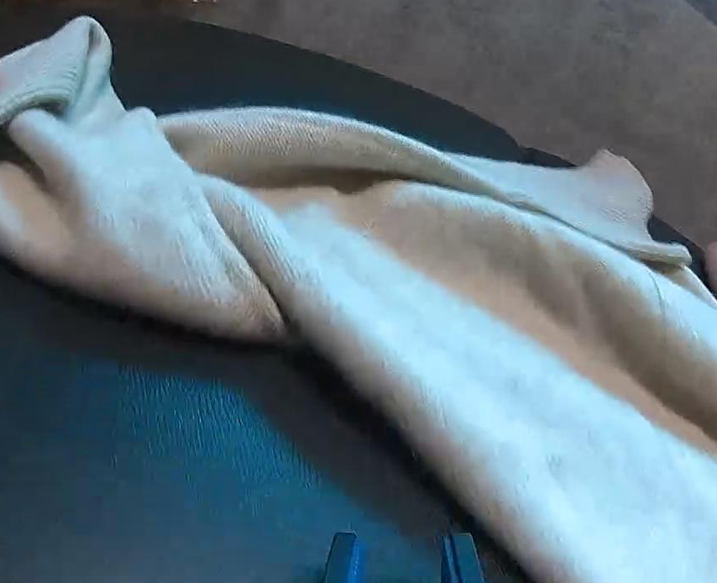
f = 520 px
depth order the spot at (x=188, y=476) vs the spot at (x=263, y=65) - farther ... the spot at (x=263, y=65)
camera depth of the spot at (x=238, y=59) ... 36.4 centimetres
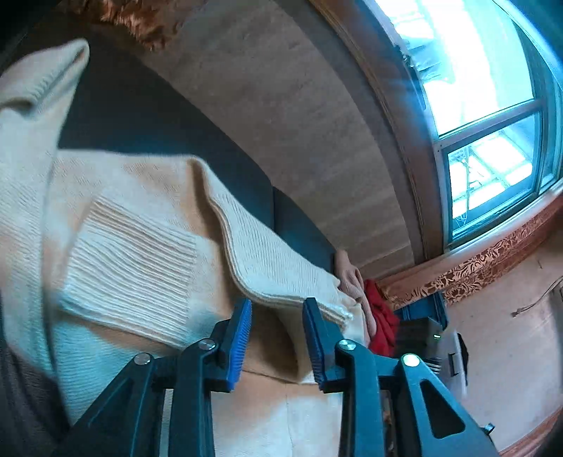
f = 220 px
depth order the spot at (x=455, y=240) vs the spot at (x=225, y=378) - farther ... the spot at (x=455, y=240)
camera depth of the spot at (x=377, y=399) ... 4.7 centimetres
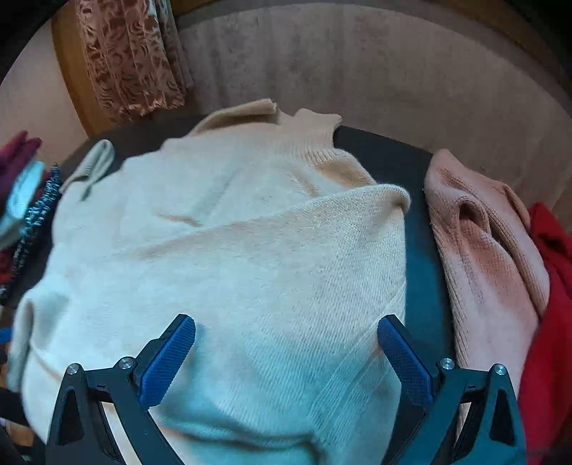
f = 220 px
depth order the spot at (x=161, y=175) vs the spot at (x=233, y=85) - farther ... the spot at (x=233, y=85)
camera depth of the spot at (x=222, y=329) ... 11.9 centimetres
